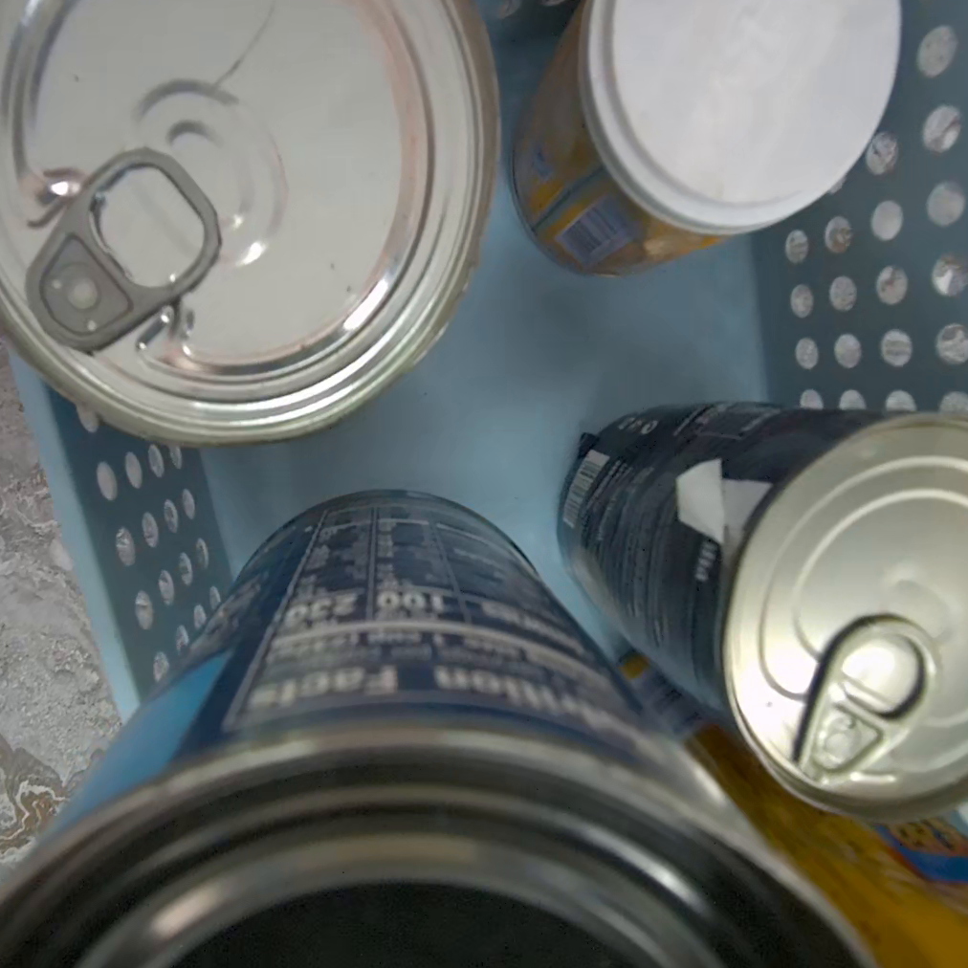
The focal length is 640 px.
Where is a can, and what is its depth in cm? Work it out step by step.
Pixel: (849, 568)
Edge pixels: (821, 805), (843, 412)
Span in the image = √((843 - 821)² + (805 - 412)²) = 394 px
Physical span ≈ 6.9 cm
Distance from the camera = focal length · physical span / span in the image = 640 · 6.9 / 394 = 11.2 cm
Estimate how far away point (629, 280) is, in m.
0.208
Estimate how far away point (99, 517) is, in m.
0.141
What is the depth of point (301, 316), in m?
0.099
